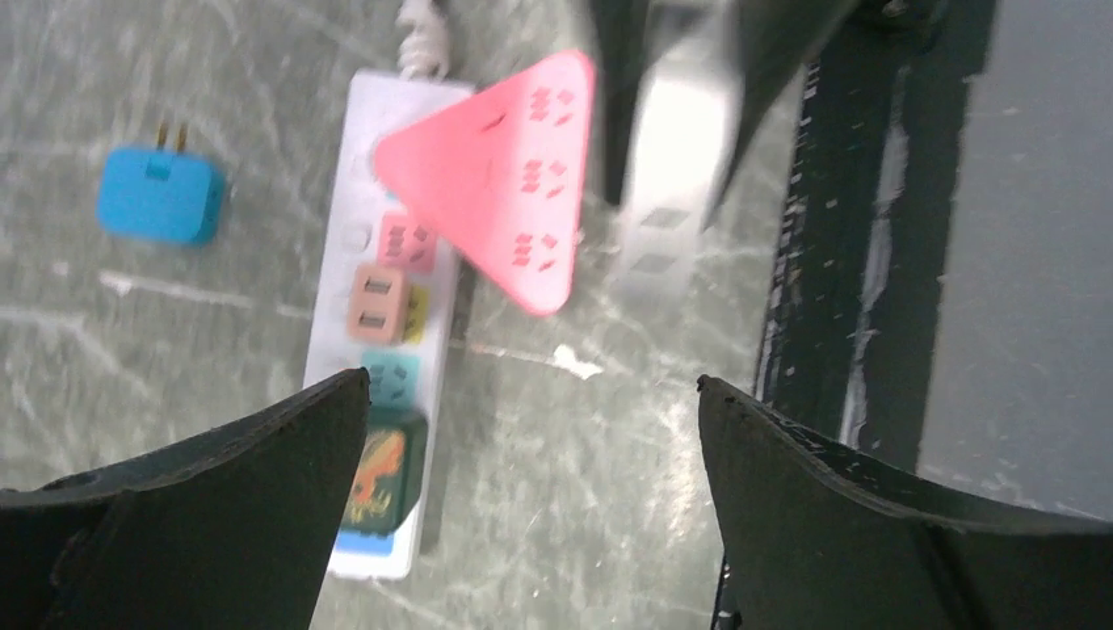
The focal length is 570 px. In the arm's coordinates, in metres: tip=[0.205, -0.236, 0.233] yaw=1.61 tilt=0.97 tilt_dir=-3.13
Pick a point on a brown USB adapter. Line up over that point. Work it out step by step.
Brown USB adapter: pixel (381, 288)
Going straight down, the gripper lands at: (530, 374)
Offset right in the image ≈ -0.080 m
Offset up in the image ≈ 0.045 m
Image right, in the arm's axes = (cos(yaw), sin(yaw)) = (cos(1.61), sin(1.61)) = (-0.039, 0.999)
Image up, in the arm's axes = (-sin(yaw), cos(yaw)) = (-0.999, -0.039)
Move = offset right × image right + offset up × image up = -0.080 × (-0.039, 0.999) + 0.045 × (-0.999, -0.039) = (-0.042, -0.082) m
Goal = tip + move = (0.205, -0.236) + (-0.042, -0.082) = (0.163, -0.318) m
Length of the move = √((-0.042)² + (-0.082)²) = 0.092 m
Lined up before moving (within 0.02 m)? 0.092 ≥ 0.02, so no
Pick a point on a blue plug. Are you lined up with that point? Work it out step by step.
Blue plug: pixel (160, 200)
Going straight down, the gripper lands at: (530, 374)
Offset right in the image ≈ -0.232 m
Offset up in the image ≈ 0.104 m
Image right, in the arm's axes = (cos(yaw), sin(yaw)) = (cos(1.61), sin(1.61)) = (-0.039, 0.999)
Image up, in the arm's axes = (-sin(yaw), cos(yaw)) = (-0.999, -0.039)
Move = offset right × image right + offset up × image up = -0.232 × (-0.039, 0.999) + 0.104 × (-0.999, -0.039) = (-0.095, -0.236) m
Goal = tip + move = (0.205, -0.236) + (-0.095, -0.236) = (0.110, -0.472) m
Length of the move = √((-0.095)² + (-0.236)²) = 0.254 m
Lined up (within 0.02 m)? 0.254 ≥ 0.02, so no
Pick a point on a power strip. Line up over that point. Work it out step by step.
Power strip: pixel (373, 236)
Going straight down, the gripper lands at: (530, 374)
Offset right in the image ≈ -0.097 m
Offset up in the image ≈ 0.082 m
Image right, in the arm's axes = (cos(yaw), sin(yaw)) = (cos(1.61), sin(1.61)) = (-0.039, 0.999)
Image up, in the arm's axes = (-sin(yaw), cos(yaw)) = (-0.999, -0.039)
Move = offset right × image right + offset up × image up = -0.097 × (-0.039, 0.999) + 0.082 × (-0.999, -0.039) = (-0.078, -0.100) m
Goal = tip + move = (0.205, -0.236) + (-0.078, -0.100) = (0.127, -0.336) m
Length of the move = √((-0.078)² + (-0.100)²) = 0.127 m
Lined up before moving (within 0.02 m)? 0.127 ≥ 0.02, so no
